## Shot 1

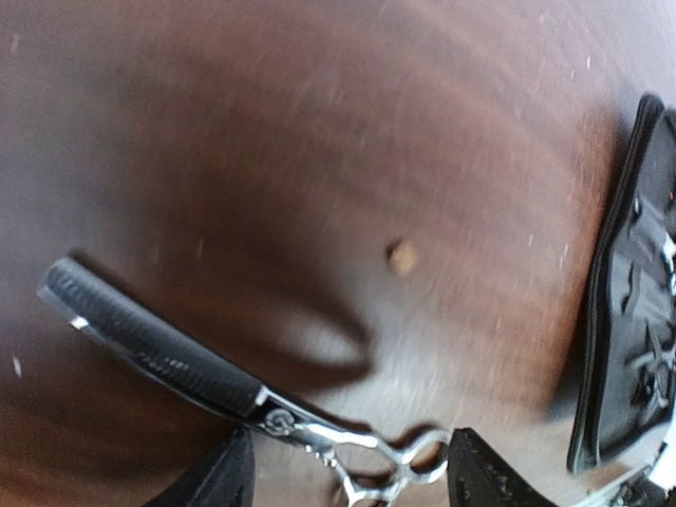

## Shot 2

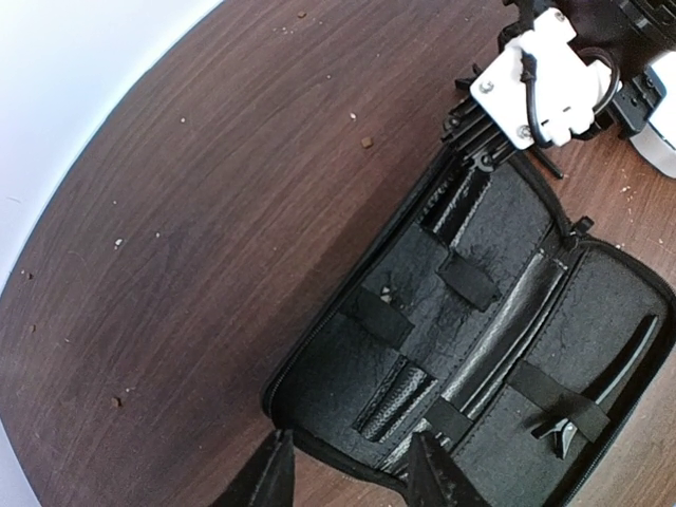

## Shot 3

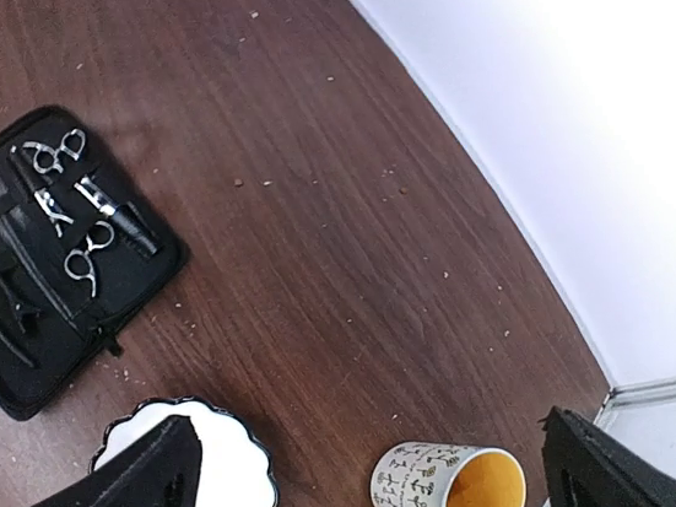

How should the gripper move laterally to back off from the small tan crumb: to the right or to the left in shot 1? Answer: left
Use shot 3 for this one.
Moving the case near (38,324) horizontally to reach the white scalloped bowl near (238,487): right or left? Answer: right
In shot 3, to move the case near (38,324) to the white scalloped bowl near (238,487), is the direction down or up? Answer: down
